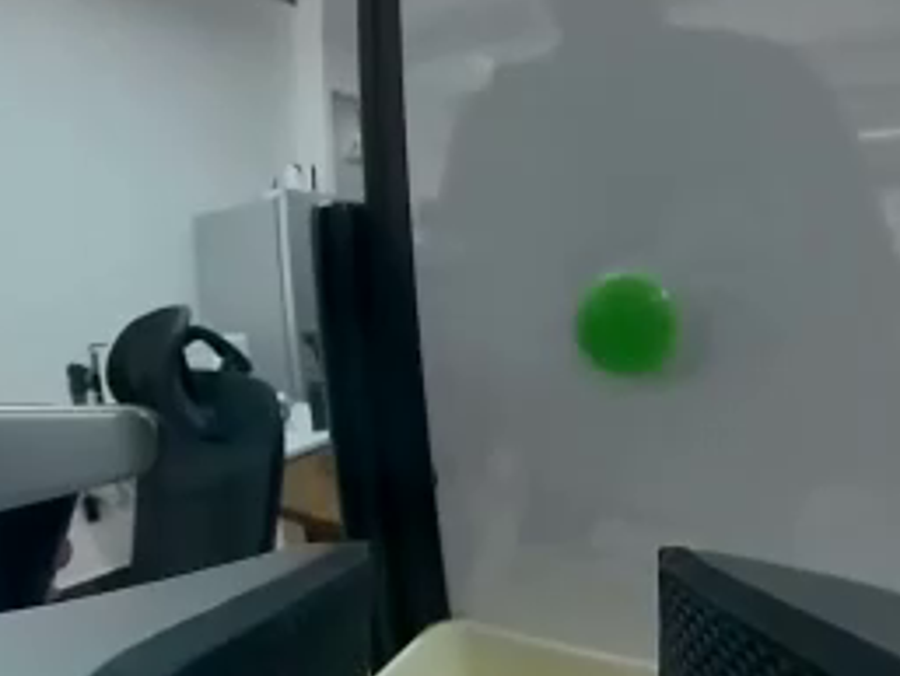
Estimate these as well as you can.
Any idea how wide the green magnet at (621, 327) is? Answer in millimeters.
Somewhere near 30 mm.

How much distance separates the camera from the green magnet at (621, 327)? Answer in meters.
The green magnet at (621, 327) sits about 0.151 m away.

